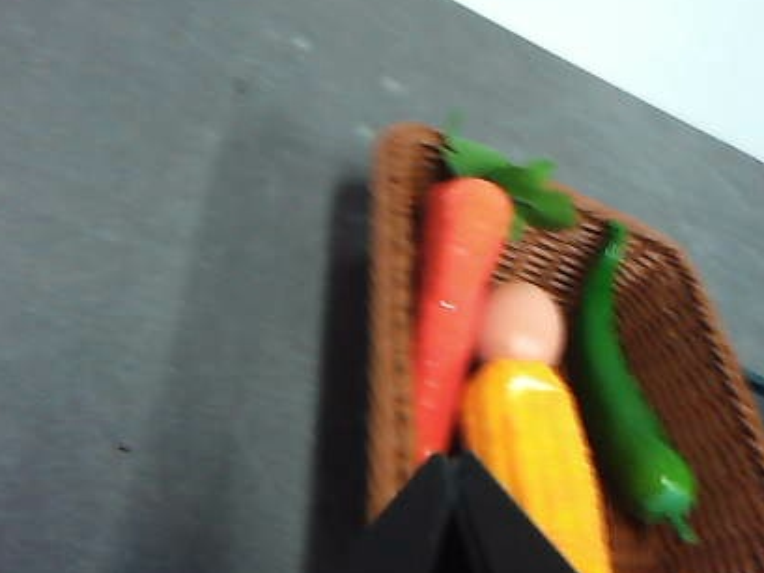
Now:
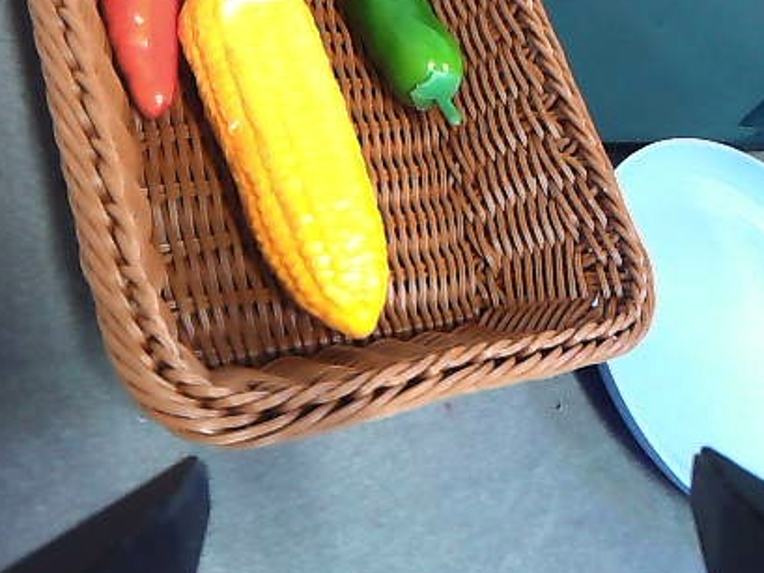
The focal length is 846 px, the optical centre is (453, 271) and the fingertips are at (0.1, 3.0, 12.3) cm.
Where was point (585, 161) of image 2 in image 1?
out of view
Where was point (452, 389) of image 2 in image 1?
out of view
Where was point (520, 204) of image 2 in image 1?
out of view
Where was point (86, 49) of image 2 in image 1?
[409, 387]
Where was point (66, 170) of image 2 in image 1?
[372, 480]
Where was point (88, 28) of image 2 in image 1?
[411, 373]
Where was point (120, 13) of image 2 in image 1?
[419, 376]
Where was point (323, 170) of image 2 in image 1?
[575, 543]
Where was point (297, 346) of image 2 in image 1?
out of view
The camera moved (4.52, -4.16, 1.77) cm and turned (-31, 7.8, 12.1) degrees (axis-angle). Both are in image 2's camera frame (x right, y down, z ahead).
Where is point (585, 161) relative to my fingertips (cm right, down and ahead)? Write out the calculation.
Same point in image 1: out of view, so can't triangulate
Depth by eye ≈ 33.7 cm
Right of the camera = (x − centre x) × depth ÷ focal length = (585 − 453) × 33.7 ÷ 846 = 5.3 cm
Down from the camera = (y − centre y) × depth ÷ focal length = (161 − 271) × 33.7 ÷ 846 = -4.4 cm
From the fingertips = (right, down, depth) − fingertips = (5.3, -4.4, 33.7) − (0.1, 3.0, 12.3) = (5.2, -7.4, 21.4) cm
Between the fingers? no
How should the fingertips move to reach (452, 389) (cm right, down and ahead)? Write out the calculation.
Same point in image 1: out of view, so can't triangulate
Depth by eye ≈ 26.1 cm
Right of the camera = (x − centre x) × depth ÷ focal length = (452 − 453) × 26.1 ÷ 846 = 0.0 cm
Down from the camera = (y − centre y) × depth ÷ focal length = (389 − 271) × 26.1 ÷ 846 = 3.6 cm
From the fingertips = (right, down, depth) − fingertips = (0.0, 3.6, 26.1) − (0.1, 3.0, 12.3) = (-0.1, 0.6, 13.8) cm
Between the fingers? no
